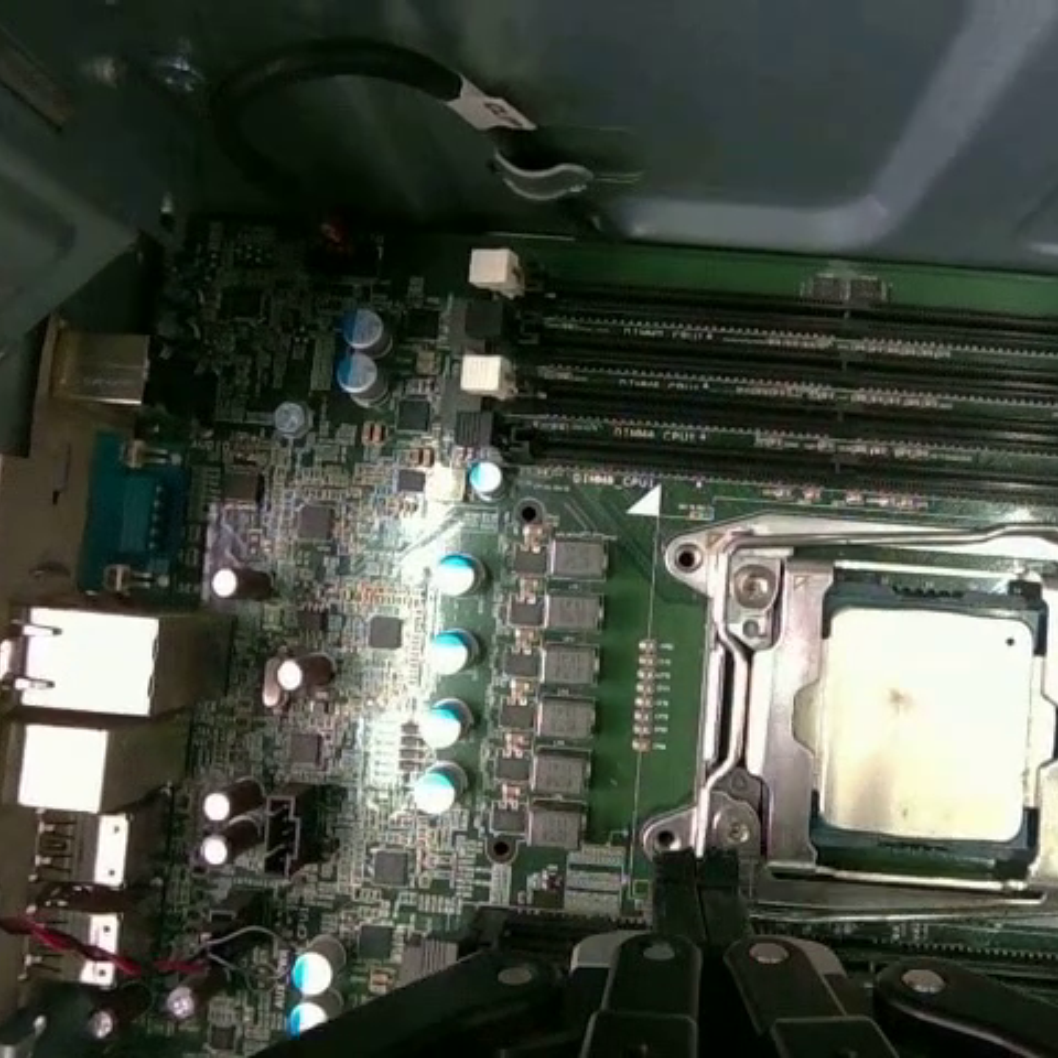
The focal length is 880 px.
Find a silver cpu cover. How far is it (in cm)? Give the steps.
Location: (922, 706)
Edges: (908, 916), (924, 528)
Apparent span = sqrt((924 - 908)**2 + (916 - 528)**2) = 388 px
Real span ~ 7.5 cm
Distance from the camera = focal length * real span / apparent span = 880 * 7.5 / 388 = 17.0 cm
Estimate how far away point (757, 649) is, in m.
0.168
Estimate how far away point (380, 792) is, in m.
0.172
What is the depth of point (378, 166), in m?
0.155
